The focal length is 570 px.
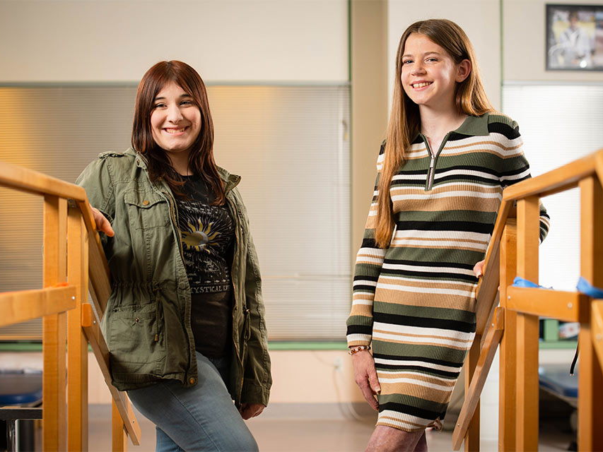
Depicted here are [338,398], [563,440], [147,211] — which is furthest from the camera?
[338,398]

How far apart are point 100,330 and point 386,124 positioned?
2.85 meters

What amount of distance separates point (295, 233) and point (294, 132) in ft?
2.35

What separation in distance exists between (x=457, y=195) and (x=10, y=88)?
3.67 meters

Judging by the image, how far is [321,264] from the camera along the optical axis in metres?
4.03

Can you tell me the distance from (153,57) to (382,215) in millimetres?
3001

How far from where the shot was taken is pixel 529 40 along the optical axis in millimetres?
3755

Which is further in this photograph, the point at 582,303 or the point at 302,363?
the point at 302,363

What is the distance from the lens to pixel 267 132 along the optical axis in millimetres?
4051

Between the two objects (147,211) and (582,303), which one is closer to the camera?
(582,303)

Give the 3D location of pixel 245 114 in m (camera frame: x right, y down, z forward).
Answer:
(-0.39, -0.79, 4.04)

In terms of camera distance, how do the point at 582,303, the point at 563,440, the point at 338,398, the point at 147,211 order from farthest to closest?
the point at 338,398 → the point at 563,440 → the point at 147,211 → the point at 582,303

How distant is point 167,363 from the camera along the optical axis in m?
1.36

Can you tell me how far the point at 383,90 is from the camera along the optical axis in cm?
394

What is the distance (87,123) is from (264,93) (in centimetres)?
125

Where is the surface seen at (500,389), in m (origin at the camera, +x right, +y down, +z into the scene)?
(0.46, 0.38, 1.33)

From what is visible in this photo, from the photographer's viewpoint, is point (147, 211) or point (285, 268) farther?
point (285, 268)

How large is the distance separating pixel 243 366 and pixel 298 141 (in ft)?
8.72

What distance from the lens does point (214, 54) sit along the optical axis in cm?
399

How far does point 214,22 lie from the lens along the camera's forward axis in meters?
3.99

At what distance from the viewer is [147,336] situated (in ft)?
4.55

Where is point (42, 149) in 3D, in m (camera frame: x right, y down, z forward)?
(-1.82, -0.54, 4.05)

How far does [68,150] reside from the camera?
13.3ft
